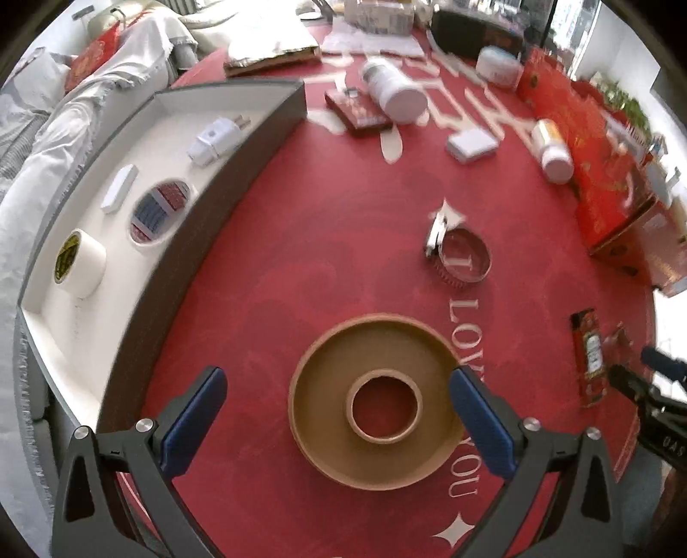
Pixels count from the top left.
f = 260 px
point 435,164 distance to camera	16.5 centimeters
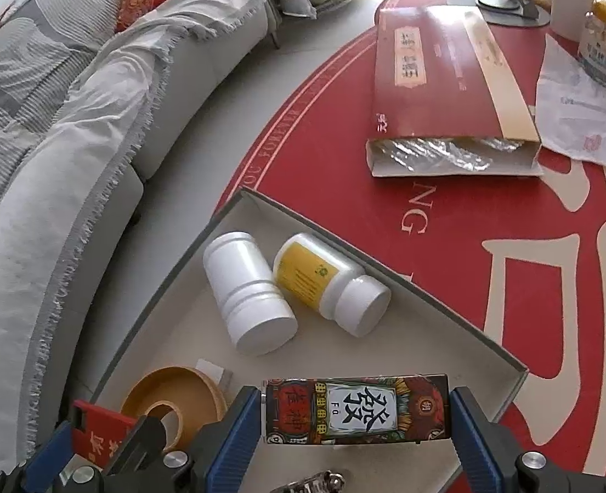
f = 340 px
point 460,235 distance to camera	19.5 centimeters
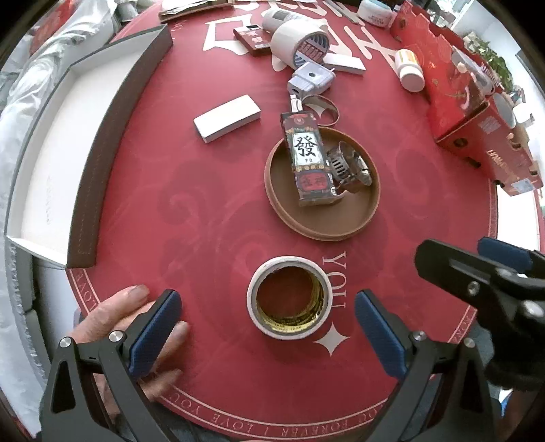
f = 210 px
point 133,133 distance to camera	16.0 centimeters
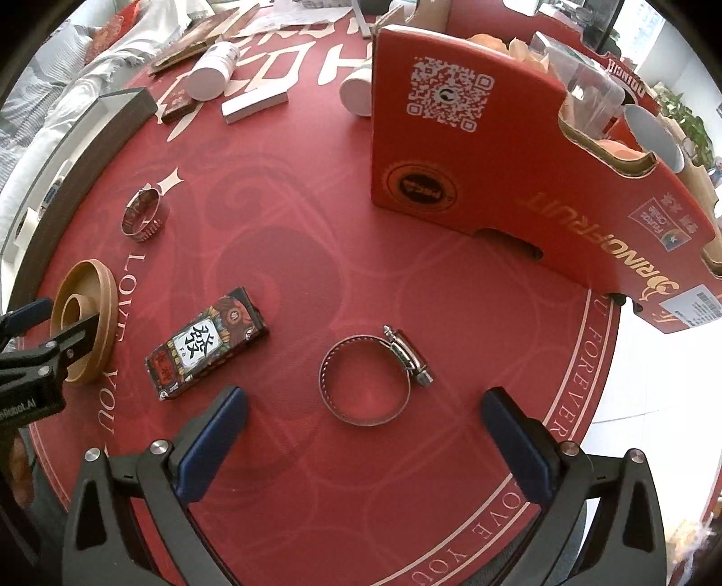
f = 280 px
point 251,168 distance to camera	14.5 centimeters
